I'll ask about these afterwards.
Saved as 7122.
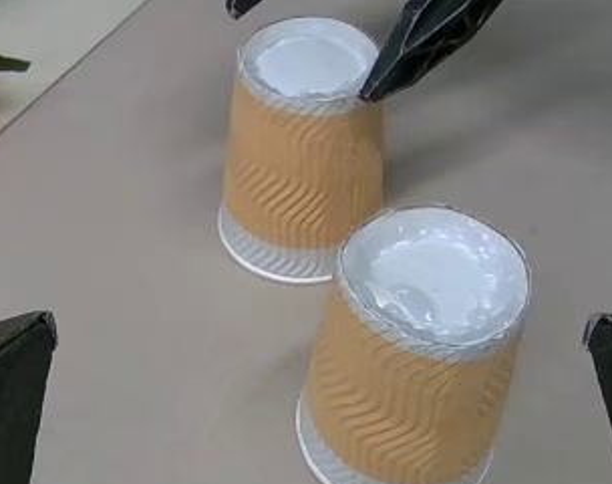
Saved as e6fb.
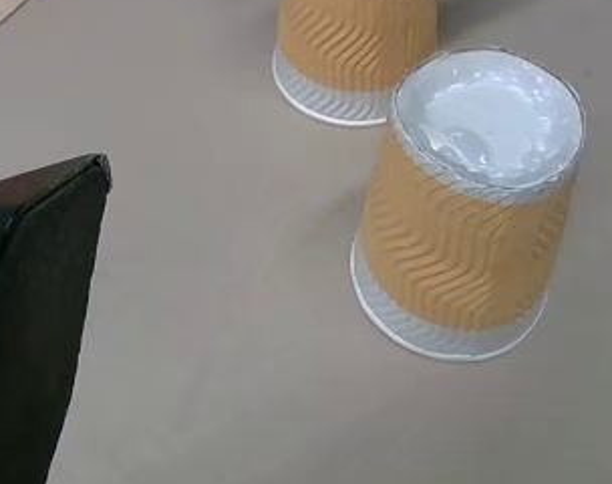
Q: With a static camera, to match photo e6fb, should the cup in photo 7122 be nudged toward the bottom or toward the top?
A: Toward the top
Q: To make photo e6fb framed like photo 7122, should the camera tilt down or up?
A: Up
